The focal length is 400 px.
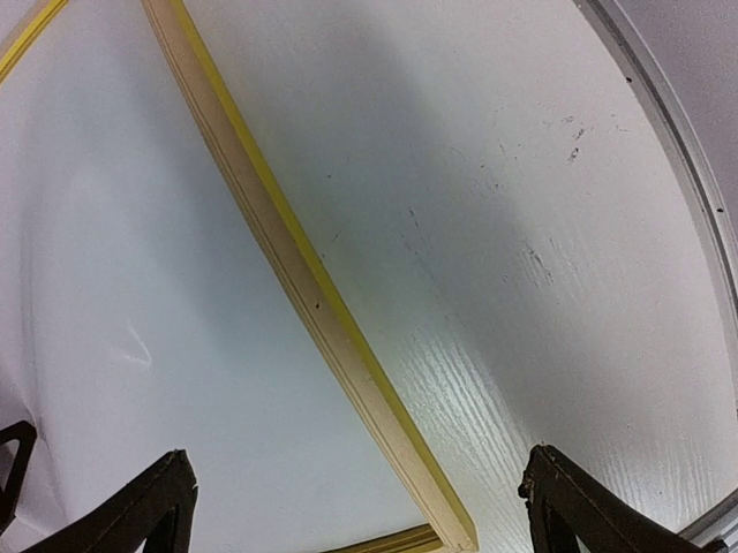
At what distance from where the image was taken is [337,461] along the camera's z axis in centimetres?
19.9

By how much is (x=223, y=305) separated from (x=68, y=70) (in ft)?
0.621

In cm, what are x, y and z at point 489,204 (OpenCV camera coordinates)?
(5.8, -3.3, 17.2)

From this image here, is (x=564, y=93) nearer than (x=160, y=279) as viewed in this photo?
Yes

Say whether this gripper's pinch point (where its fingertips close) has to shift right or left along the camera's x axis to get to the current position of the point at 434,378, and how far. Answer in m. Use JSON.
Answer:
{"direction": "right", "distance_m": 0.036}

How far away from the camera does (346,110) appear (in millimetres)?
172

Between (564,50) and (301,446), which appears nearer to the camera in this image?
(564,50)

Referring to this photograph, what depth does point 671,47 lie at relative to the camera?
5.65 inches

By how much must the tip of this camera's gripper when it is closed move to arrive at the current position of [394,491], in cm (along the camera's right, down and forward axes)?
(2.0, 6.7, 10.5)

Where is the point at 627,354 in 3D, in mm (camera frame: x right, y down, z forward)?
(141, 41, 174)

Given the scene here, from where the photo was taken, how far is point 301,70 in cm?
17.1

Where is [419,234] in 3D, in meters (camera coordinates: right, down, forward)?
(0.026, -0.019, 0.177)

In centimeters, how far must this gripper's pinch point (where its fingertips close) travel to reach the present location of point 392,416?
9.7

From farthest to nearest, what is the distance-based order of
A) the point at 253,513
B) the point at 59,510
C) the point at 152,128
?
the point at 59,510 > the point at 253,513 > the point at 152,128

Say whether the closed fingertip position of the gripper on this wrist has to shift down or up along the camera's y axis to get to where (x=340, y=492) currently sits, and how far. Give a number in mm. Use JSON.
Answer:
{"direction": "down", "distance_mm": 70}

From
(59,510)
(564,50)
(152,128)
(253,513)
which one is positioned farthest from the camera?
(59,510)

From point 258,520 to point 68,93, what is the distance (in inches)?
11.66

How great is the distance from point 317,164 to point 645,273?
0.173 m

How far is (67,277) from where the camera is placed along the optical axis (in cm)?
20.2

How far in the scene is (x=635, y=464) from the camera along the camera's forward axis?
7.18 inches

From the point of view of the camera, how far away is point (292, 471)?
7.99 inches

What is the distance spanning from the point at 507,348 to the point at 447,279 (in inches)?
1.80

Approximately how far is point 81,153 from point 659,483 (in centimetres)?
41.7

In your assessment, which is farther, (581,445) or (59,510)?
(59,510)

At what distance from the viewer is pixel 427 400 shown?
0.189 meters

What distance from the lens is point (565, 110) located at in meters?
0.161

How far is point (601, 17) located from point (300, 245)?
0.201m
